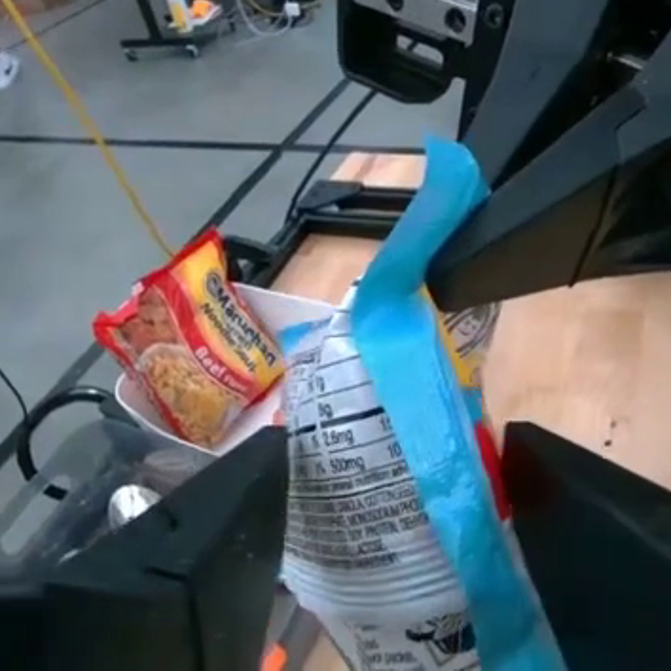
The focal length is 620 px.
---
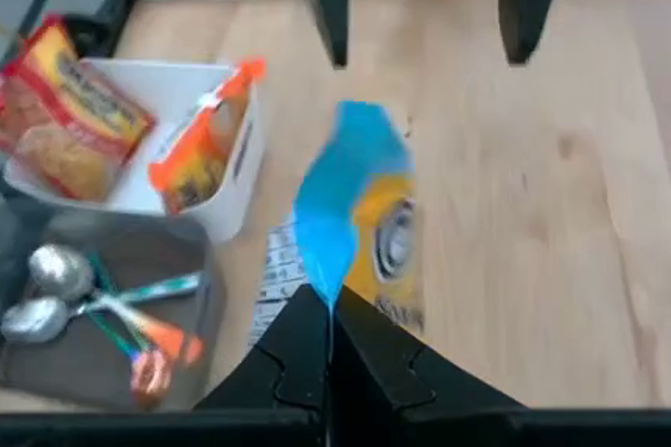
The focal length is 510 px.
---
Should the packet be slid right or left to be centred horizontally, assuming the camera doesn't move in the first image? right
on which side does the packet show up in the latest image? left
